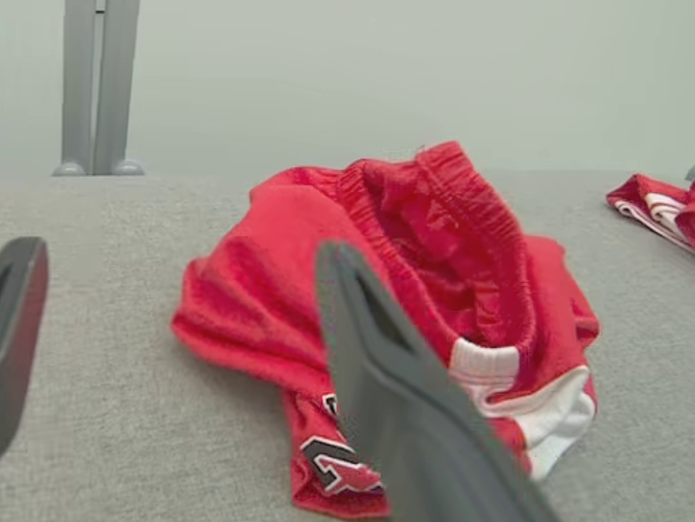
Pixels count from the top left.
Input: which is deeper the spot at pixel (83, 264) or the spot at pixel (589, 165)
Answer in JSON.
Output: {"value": "spot at pixel (589, 165)"}
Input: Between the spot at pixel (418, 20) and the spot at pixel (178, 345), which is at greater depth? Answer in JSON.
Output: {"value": "spot at pixel (418, 20)"}
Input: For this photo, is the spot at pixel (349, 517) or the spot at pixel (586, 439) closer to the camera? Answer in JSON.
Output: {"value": "spot at pixel (349, 517)"}
